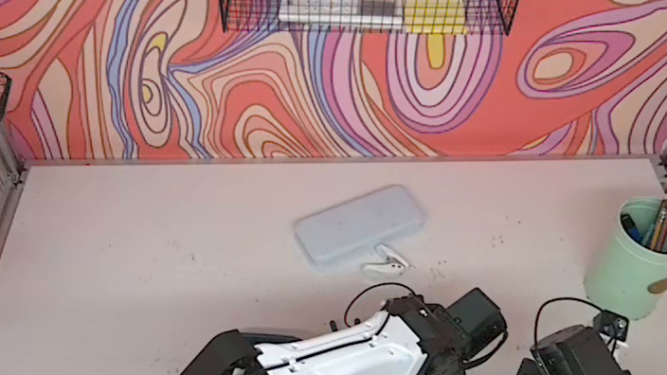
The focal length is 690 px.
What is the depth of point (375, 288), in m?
0.877
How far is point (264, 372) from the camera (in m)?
0.551
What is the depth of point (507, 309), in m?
0.756
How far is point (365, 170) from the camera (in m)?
1.277
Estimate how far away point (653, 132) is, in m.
1.239
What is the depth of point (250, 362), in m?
0.562
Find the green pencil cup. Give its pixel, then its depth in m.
(630, 277), 0.947 m
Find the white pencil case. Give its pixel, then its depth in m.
(350, 227), 1.124 m
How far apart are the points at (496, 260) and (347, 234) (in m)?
0.241
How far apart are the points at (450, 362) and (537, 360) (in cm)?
8.4
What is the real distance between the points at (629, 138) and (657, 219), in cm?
35.1
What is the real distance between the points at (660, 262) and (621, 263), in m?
0.052
